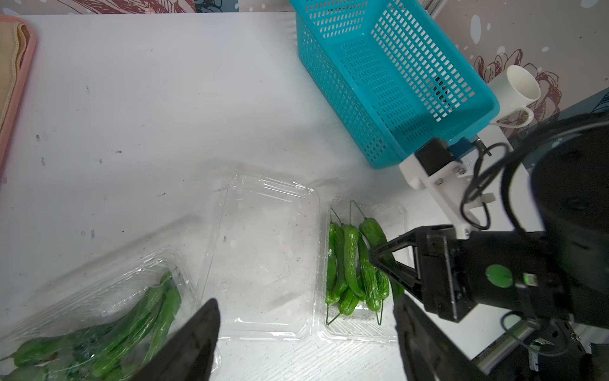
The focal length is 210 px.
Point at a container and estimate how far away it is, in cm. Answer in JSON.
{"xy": [261, 261], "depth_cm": 30.4}
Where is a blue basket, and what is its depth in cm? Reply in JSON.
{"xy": [404, 91], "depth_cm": 47.6}
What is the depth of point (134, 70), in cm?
35.2
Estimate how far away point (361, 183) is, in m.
0.38
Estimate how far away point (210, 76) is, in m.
0.38
